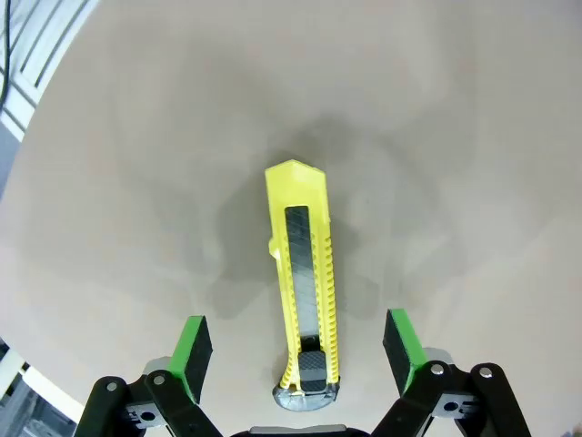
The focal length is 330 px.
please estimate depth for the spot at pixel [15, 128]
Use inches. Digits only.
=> 9.7
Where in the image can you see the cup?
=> no cup visible
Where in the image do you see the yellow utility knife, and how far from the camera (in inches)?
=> [305, 272], 5.6 in
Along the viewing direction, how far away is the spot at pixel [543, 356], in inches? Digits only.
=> 7.2
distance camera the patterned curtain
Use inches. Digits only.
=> not in view
